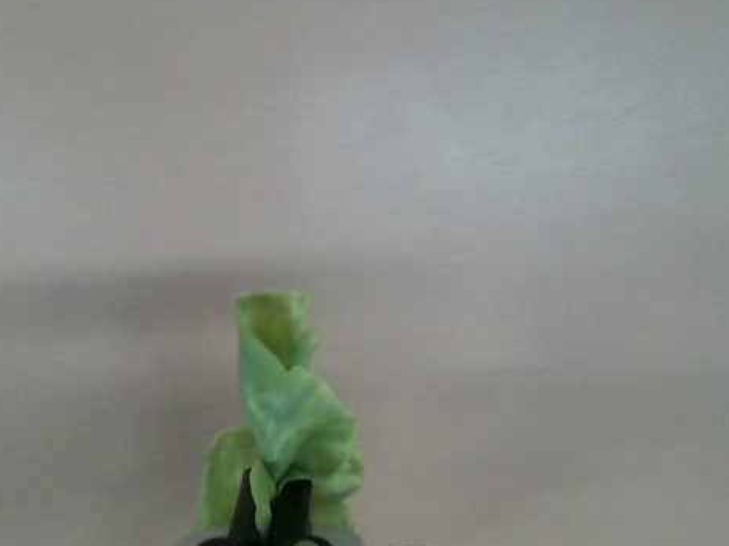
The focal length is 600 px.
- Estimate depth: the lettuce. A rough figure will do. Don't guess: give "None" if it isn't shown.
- about 15 cm
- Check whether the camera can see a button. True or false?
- false
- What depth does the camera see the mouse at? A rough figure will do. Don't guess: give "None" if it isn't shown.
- None
